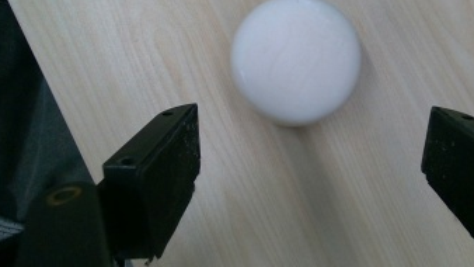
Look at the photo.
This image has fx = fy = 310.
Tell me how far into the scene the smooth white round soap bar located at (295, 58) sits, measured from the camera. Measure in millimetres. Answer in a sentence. The z-distance from the camera to the smooth white round soap bar located at (295, 58) is 147 millimetres.
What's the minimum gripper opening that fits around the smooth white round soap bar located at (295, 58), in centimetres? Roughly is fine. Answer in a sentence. In reality, the smooth white round soap bar located at (295, 58) is 6 centimetres wide.
